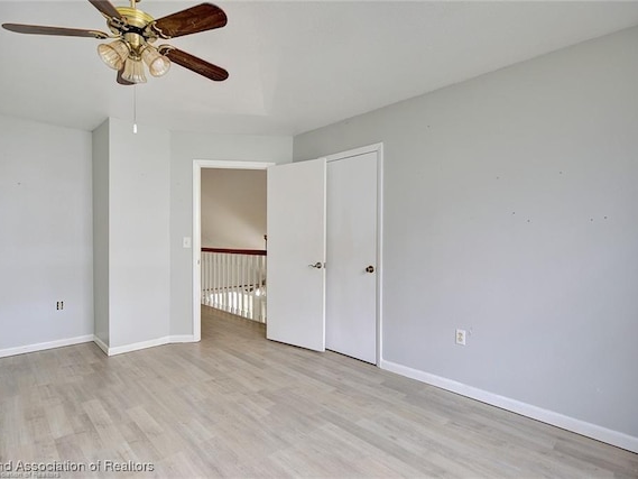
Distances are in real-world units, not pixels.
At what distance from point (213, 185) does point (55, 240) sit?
3571 millimetres

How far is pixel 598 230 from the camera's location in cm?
207

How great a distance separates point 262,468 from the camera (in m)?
1.77

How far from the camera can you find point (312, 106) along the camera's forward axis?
10.0 feet

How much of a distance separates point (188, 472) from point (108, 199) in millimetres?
2643

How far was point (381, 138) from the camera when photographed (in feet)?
10.3

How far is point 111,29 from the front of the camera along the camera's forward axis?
1.45 meters

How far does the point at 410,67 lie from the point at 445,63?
0.22 metres

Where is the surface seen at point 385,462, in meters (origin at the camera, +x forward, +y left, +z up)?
(1.84, -0.35, -1.18)

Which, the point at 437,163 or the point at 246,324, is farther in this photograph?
the point at 246,324

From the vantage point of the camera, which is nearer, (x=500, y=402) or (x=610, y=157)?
(x=610, y=157)

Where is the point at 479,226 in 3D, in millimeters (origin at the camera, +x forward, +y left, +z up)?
(2544, -1156, 98)

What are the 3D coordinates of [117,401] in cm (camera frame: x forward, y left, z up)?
(243, 144, -115)

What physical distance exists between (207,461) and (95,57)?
8.22 feet

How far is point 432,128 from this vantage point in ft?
9.18

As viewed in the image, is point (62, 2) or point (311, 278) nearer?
point (62, 2)

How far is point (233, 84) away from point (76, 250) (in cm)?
257

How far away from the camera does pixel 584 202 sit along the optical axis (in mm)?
2112

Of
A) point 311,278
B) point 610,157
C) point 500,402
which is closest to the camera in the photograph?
point 610,157

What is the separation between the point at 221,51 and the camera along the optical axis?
2105 millimetres

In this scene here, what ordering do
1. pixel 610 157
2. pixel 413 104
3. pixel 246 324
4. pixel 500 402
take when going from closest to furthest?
pixel 610 157
pixel 500 402
pixel 413 104
pixel 246 324

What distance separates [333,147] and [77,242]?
2.91 m

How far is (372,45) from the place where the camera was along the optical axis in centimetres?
208
